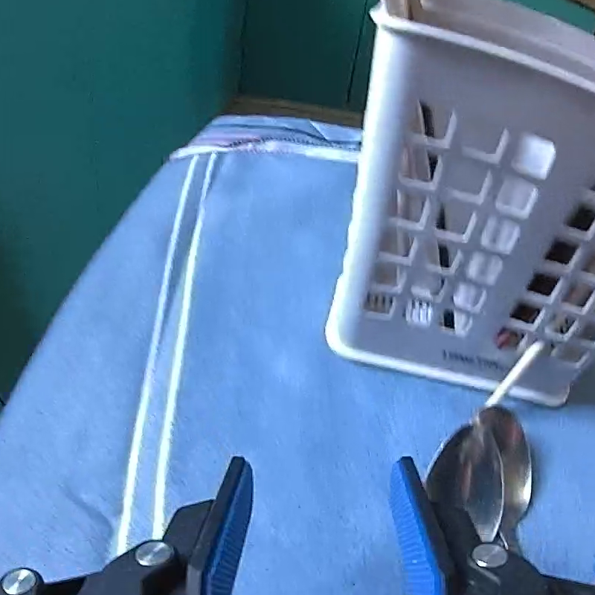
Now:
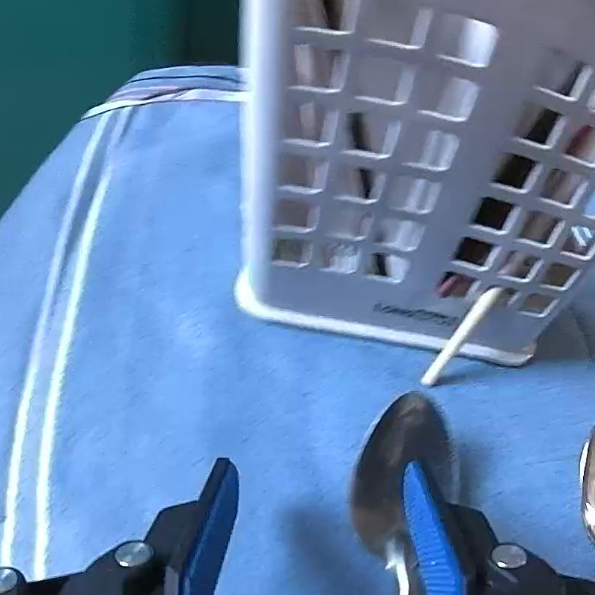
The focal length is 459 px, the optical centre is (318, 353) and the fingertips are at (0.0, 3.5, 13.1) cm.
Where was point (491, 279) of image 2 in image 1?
[537, 334]
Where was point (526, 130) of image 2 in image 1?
[572, 220]
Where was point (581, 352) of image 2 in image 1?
out of view
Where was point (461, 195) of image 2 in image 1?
[519, 270]
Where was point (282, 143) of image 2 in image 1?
[387, 221]
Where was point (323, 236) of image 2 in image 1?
[406, 294]
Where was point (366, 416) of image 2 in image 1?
[433, 443]
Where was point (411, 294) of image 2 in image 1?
[473, 344]
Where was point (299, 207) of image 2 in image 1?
[390, 269]
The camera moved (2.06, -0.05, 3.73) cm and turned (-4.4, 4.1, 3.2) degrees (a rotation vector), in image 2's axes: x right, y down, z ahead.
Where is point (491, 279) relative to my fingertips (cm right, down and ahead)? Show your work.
In image 1: (537, 334)
Lens distortion: too large to triangulate
Depth ≈ 16.7 cm
Right of the camera ≈ 6.7 cm
Down from the camera ≈ -2.8 cm
Offset = (right, down, depth) - fingertips = (6.7, -2.8, 16.7) - (0.0, 3.5, 13.1) = (6.7, -6.3, 3.6) cm
Is that point where the fingertips would close? no
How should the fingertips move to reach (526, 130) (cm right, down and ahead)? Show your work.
In image 1: (572, 220)
Lens distortion: too large to triangulate
Depth ≈ 11.3 cm
Right of the camera ≈ 6.1 cm
Down from the camera ≈ -6.5 cm
Offset = (right, down, depth) - fingertips = (6.1, -6.5, 11.3) - (0.0, 3.5, 13.1) = (6.1, -10.0, -1.8) cm
Is that point where the fingertips would close? no
